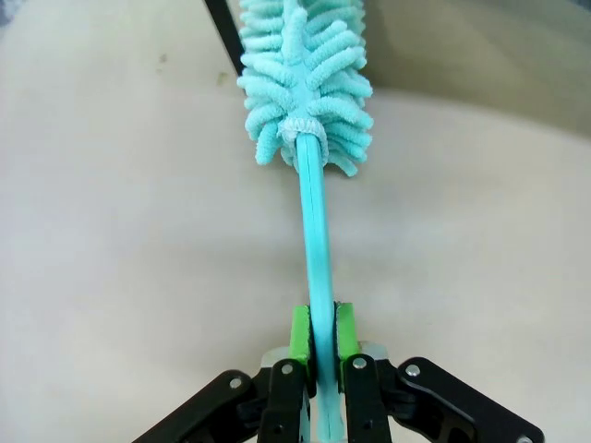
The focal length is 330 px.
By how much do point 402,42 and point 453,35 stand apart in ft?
0.162

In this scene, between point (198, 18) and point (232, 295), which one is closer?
point (232, 295)

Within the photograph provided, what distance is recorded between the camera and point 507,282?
19.6 cm

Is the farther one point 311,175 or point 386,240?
point 386,240

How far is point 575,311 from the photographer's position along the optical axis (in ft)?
0.618

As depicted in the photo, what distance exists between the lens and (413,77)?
0.219m

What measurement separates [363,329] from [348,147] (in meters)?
0.110

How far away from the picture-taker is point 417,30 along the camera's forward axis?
225 mm

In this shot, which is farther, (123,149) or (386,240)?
(123,149)

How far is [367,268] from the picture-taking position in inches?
8.05

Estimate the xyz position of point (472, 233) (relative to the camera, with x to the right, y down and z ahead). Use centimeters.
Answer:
(11.3, 0.4, 20.3)

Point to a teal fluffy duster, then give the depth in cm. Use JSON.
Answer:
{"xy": [307, 83], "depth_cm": 14.6}

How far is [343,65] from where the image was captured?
14.5 centimetres

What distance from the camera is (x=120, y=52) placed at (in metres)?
0.240

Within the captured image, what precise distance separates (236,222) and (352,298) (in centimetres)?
8.7

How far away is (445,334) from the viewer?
19.5cm

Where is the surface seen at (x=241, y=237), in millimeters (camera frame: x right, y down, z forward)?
(-38, 7, 212)

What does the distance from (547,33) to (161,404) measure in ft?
1.516
